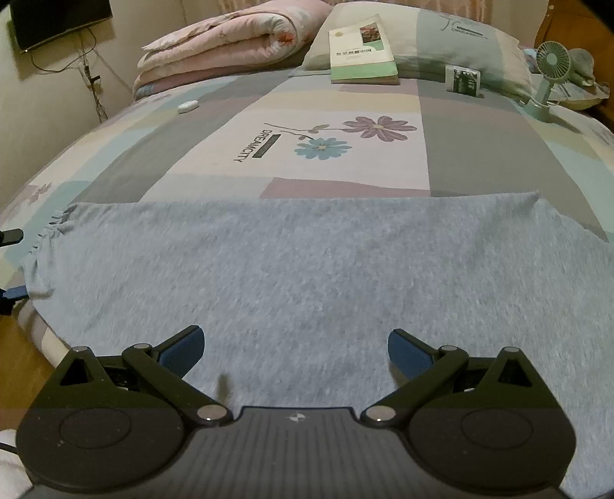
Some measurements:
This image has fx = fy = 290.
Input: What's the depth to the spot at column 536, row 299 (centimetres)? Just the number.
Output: 15.4
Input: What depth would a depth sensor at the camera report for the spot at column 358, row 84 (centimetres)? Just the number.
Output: 56.5
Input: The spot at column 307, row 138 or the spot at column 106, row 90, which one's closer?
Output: spot at column 307, row 138
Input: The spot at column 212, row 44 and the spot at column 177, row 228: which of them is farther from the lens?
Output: spot at column 212, row 44
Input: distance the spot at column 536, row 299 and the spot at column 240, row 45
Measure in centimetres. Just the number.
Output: 110.1
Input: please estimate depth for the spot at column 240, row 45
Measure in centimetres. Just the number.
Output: 79.2
